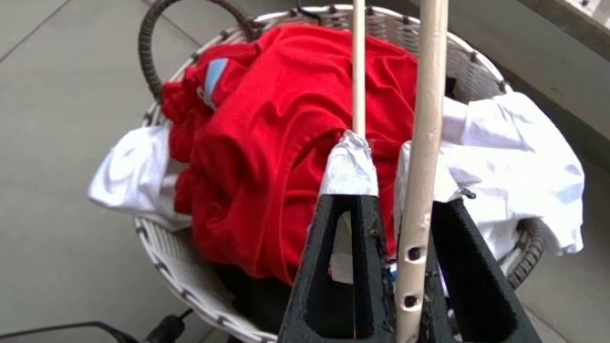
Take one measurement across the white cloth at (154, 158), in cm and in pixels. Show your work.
True span: about 8.7 cm
Edge pixels: (135, 214), (166, 126)
Apparent span = sqrt((166 - 135)^2 + (214 - 126)^2) = 93 px
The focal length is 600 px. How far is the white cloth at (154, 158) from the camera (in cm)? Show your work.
Depth = focal length * true span / apparent span = 600 * 8.7 / 93 = 56.1 cm
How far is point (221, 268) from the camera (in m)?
0.59
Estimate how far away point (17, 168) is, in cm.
93.2
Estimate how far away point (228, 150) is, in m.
0.43
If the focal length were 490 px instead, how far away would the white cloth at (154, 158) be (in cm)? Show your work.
Depth = focal length * true span / apparent span = 490 * 8.7 / 93 = 45.8 cm
